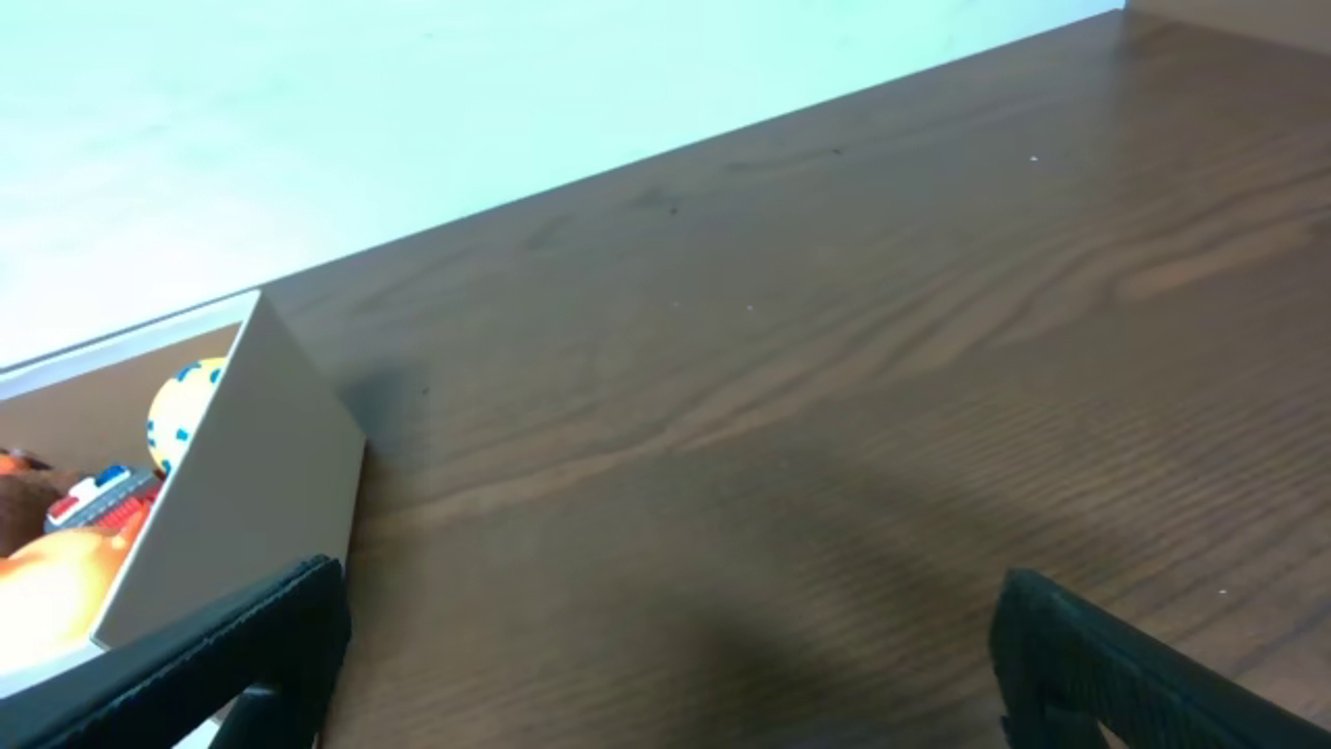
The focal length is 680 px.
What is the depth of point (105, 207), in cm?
51.5
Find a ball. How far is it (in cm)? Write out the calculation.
Location: (177, 406)
Edges: (153, 458), (201, 361)
Size in the image = √((201 - 153)² + (458 - 361)²) = 108 px
True size ≈ 4.5 cm
Distance = focal length · true size / size in the image = 680 · 4.5 / 108 = 28.3 cm
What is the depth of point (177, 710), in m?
0.067
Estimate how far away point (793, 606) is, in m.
0.243
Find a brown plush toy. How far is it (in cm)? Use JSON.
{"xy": [34, 485], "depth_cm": 30.8}
